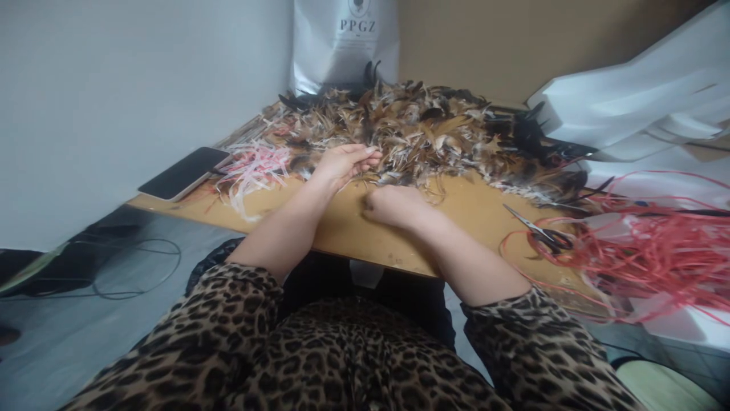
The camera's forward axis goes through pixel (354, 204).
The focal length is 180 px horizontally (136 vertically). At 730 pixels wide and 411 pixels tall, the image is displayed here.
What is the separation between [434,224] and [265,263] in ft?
0.738

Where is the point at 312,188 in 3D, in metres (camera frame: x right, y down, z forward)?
(-0.062, -0.031, 0.266)

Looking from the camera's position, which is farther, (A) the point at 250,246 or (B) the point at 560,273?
(B) the point at 560,273

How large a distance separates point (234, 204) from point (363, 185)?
0.248 m

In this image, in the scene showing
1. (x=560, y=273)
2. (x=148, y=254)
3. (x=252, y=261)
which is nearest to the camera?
(x=252, y=261)

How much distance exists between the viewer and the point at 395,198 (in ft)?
0.840

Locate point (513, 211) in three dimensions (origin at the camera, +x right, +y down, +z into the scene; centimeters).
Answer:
(32.4, 2.2, 36.5)

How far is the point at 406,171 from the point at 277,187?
0.273 metres

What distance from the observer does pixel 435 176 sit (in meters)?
0.405

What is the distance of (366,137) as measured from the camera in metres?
0.293

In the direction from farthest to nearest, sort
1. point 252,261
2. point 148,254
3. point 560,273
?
point 148,254 > point 560,273 > point 252,261

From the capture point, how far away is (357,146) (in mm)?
301

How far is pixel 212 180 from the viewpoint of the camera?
0.346m

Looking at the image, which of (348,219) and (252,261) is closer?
(252,261)

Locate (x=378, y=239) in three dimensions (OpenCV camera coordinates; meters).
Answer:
(0.042, 0.082, 0.311)

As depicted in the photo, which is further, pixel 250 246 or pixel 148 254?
pixel 148 254

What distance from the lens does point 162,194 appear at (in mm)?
336

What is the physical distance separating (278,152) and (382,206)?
0.962ft

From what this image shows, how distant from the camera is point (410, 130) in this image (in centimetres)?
35.5

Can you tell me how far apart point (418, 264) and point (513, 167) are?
336 millimetres

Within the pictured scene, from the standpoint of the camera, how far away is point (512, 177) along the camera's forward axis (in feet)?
1.248

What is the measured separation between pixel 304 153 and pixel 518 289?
440 mm

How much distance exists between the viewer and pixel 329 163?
0.890 ft
